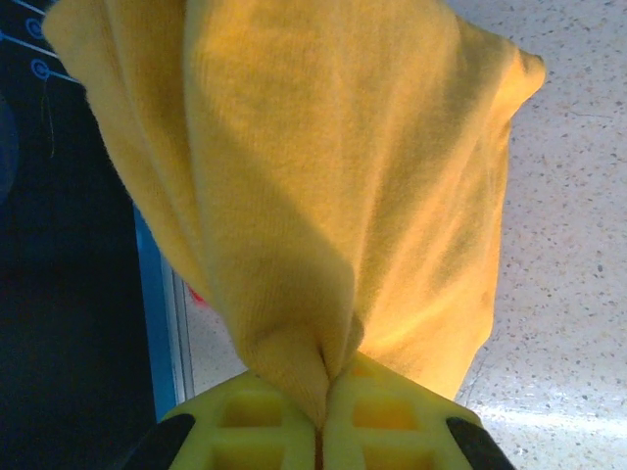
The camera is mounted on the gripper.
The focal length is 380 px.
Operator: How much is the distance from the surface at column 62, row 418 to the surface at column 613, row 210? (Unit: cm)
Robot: About 50.6 cm
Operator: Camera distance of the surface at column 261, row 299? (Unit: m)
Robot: About 0.075 m
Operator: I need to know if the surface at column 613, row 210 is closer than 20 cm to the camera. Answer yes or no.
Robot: No
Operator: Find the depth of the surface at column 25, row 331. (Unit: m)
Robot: About 0.325 m
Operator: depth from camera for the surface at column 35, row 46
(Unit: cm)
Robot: About 34.3 cm
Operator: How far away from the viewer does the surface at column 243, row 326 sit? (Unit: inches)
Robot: About 2.9 in
